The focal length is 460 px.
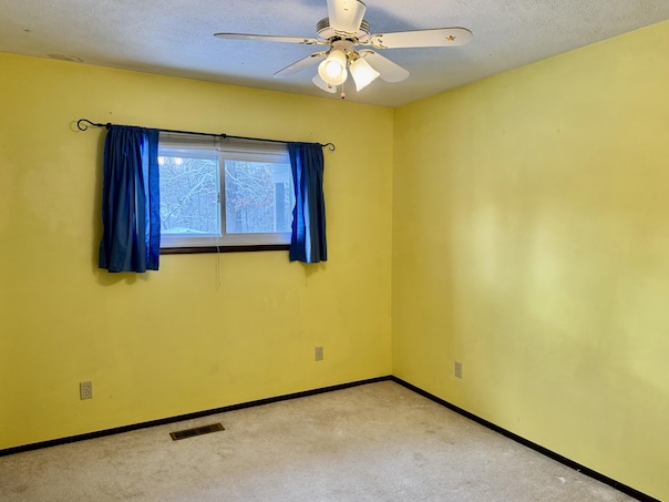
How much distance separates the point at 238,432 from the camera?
3.11m

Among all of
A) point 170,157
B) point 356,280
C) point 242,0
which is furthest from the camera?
point 356,280

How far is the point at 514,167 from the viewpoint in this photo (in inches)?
116

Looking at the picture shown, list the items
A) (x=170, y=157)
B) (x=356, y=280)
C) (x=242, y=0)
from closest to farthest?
(x=242, y=0), (x=170, y=157), (x=356, y=280)

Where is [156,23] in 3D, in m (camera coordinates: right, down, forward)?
(-0.87, -1.12, 2.28)

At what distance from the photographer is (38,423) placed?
9.43ft

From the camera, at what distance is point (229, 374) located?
345 centimetres

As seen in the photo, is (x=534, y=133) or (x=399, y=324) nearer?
(x=534, y=133)

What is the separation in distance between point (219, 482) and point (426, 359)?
188 cm

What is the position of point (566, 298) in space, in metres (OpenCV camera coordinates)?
(1.34, 0.27, 2.66)

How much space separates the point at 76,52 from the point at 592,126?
2921mm

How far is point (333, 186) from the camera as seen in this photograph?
12.5ft

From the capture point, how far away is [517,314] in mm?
2968

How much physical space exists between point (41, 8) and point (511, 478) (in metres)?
3.31

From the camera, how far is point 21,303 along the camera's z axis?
2806mm

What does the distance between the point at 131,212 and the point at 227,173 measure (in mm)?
737

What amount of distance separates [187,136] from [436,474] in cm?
266

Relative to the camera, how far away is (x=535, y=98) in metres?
2.81

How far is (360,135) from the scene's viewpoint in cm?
390

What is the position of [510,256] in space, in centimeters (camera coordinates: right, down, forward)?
(115, 4, 302)

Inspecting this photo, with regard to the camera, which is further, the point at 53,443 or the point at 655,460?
the point at 53,443

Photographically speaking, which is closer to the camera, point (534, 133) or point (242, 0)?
point (242, 0)

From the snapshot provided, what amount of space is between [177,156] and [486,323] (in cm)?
242
